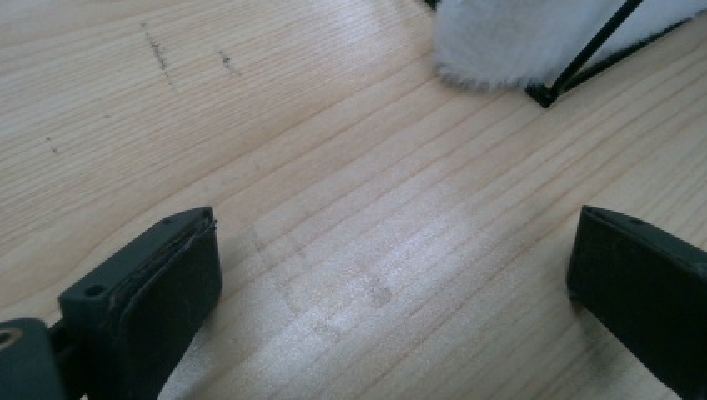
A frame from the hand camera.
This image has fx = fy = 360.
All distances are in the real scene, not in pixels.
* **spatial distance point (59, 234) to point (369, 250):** 9.3 cm
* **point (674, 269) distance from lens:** 6.2 cm
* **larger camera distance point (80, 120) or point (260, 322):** point (80, 120)
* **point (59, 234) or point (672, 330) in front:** point (672, 330)
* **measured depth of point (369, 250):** 10.4 cm
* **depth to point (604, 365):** 9.0 cm
